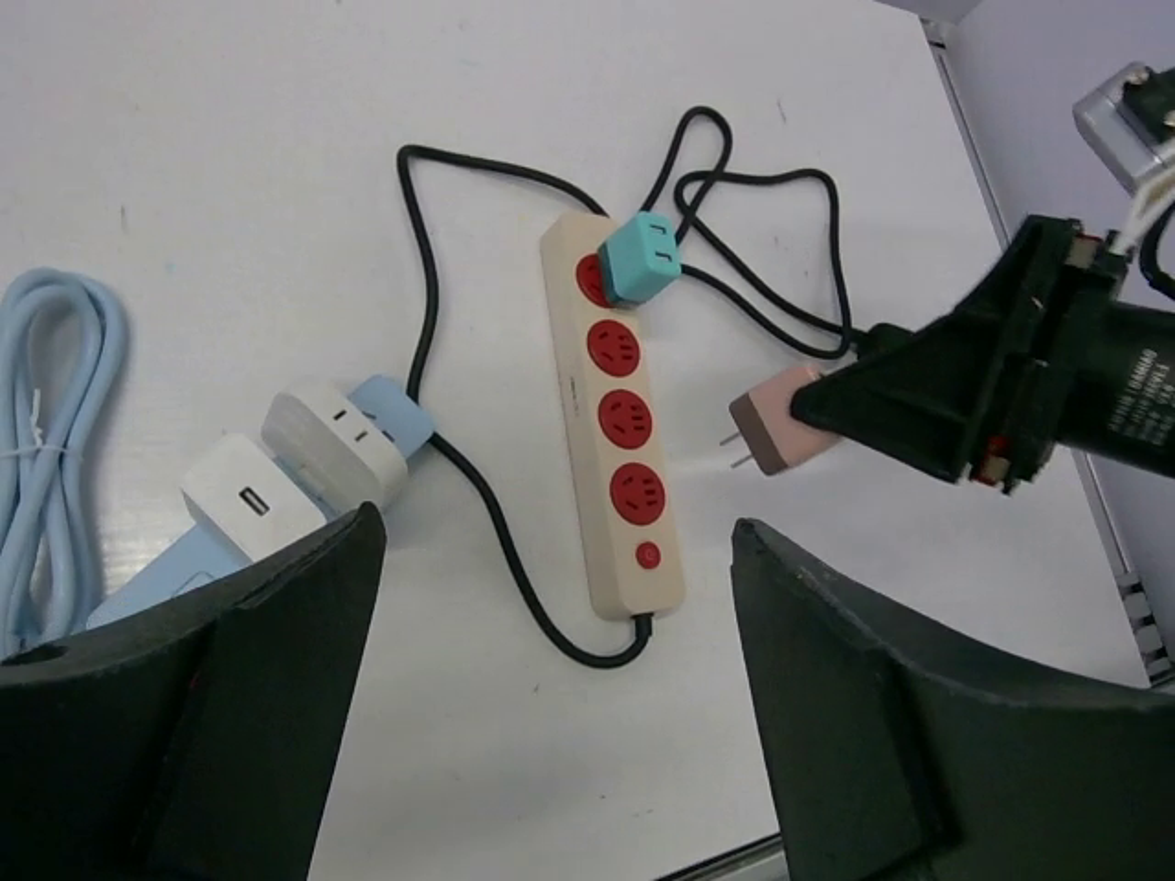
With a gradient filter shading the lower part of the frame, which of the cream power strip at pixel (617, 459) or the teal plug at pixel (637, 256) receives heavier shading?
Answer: the cream power strip
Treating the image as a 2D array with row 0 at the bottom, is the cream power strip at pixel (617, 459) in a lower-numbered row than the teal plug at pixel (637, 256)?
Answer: yes
